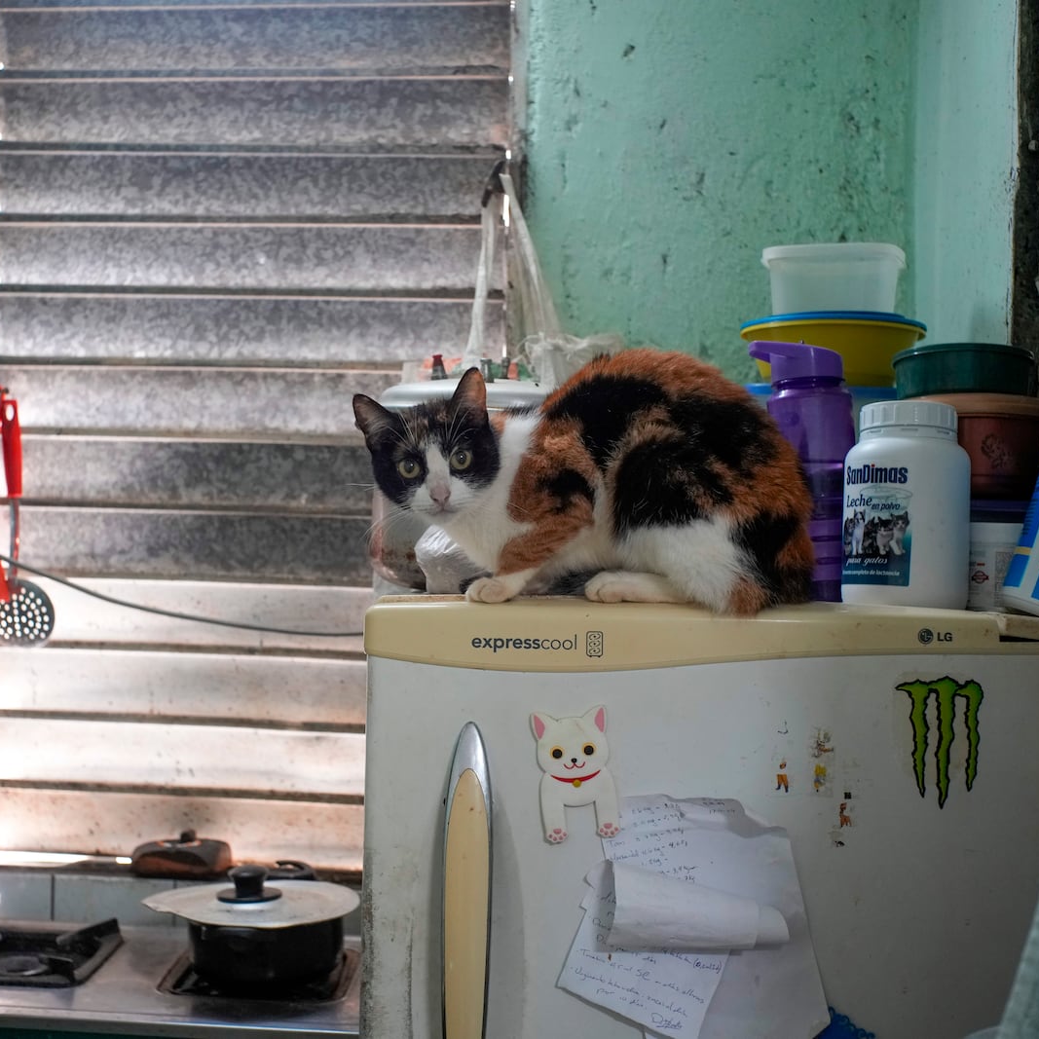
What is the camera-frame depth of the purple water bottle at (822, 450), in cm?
126.4
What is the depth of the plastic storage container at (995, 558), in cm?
109.4
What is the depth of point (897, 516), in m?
1.081
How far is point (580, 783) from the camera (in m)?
0.912
